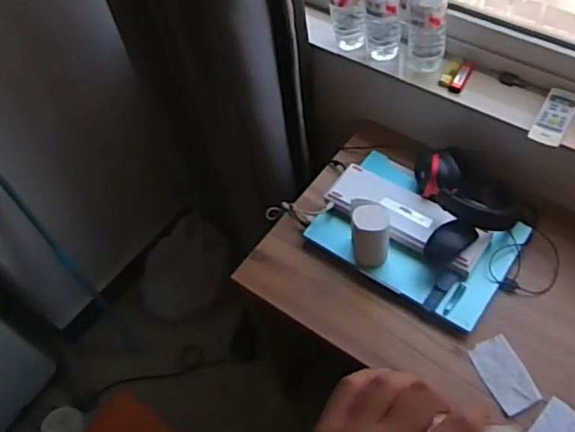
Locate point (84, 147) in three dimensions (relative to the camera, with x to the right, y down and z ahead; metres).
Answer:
(-0.543, -0.182, 1.520)

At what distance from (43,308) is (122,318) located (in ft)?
0.78

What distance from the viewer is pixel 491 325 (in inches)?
37.48

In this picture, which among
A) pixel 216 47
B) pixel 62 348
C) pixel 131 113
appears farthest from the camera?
pixel 62 348

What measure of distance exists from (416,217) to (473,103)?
0.25 meters

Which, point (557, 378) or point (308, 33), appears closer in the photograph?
point (557, 378)

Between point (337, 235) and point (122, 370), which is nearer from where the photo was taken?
point (337, 235)

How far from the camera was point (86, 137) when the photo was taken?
1.51 metres

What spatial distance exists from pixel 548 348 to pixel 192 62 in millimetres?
962

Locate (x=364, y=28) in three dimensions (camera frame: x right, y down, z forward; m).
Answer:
(0.156, -0.376, 1.111)

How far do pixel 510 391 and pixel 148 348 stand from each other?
124.0 cm

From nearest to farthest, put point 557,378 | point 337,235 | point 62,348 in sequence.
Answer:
point 557,378 → point 337,235 → point 62,348

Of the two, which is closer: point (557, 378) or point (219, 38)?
point (557, 378)

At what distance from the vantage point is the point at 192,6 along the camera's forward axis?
1.15m

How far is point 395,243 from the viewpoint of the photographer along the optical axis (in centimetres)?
101.7

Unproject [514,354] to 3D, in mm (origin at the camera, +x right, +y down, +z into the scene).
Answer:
(380, 231, 911)

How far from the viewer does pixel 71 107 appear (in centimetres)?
143.6

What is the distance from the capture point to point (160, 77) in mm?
1381

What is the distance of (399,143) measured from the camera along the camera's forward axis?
1223 millimetres

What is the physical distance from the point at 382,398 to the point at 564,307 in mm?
772

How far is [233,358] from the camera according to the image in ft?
6.01

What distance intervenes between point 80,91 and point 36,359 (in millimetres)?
805

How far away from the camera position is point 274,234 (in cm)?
110.7
